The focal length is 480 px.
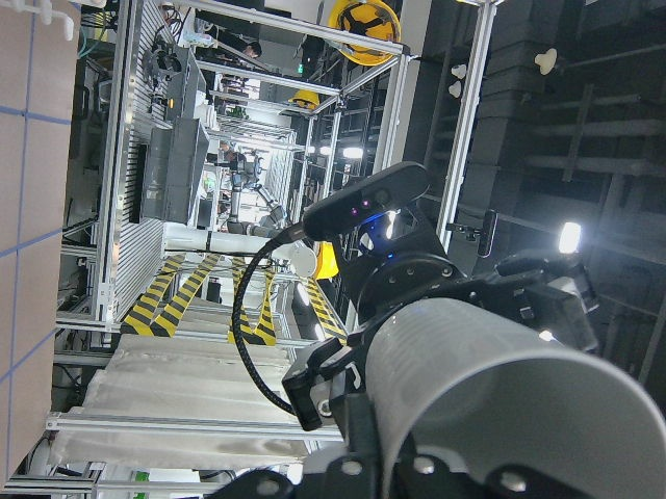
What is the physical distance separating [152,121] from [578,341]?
6.481 feet

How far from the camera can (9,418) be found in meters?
0.960

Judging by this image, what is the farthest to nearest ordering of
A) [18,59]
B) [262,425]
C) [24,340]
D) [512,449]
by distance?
[262,425]
[24,340]
[18,59]
[512,449]

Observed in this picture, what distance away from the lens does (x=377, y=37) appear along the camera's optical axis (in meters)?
1.872

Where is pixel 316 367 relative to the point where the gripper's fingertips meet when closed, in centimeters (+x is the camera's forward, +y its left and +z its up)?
(8.5, 2.2, -0.2)

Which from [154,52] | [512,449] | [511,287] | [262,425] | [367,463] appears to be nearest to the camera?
[367,463]

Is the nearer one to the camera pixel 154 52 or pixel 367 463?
pixel 367 463

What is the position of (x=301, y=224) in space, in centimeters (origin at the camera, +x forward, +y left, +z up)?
(30.3, 2.3, 1.6)

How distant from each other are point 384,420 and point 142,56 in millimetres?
1821

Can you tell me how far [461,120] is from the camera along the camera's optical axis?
4.202 ft

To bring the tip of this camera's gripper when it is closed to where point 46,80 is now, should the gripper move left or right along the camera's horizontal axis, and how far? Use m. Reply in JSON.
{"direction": "left", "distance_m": 0.557}

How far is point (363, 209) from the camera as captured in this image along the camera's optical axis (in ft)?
0.972

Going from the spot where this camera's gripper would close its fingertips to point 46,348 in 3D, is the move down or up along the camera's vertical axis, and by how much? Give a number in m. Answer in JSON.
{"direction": "down", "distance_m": 0.174}

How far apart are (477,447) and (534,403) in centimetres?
3.5

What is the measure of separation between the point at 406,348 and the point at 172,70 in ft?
6.601

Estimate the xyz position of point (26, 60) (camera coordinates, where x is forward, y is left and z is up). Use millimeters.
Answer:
(808, 525, 318)

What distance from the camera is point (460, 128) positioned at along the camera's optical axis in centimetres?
128.2

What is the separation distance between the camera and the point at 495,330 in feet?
0.465

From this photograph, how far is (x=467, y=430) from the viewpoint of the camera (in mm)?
209

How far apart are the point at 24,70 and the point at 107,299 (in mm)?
1136

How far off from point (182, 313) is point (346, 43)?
1.377 m

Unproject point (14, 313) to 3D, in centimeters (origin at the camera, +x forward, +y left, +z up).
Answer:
(90.8, 61.3, -12.3)

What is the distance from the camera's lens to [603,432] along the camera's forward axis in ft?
0.505

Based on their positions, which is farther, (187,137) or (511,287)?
(187,137)

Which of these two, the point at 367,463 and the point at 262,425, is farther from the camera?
the point at 262,425

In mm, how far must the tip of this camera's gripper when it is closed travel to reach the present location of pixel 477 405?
68

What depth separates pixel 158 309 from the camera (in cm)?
232.7
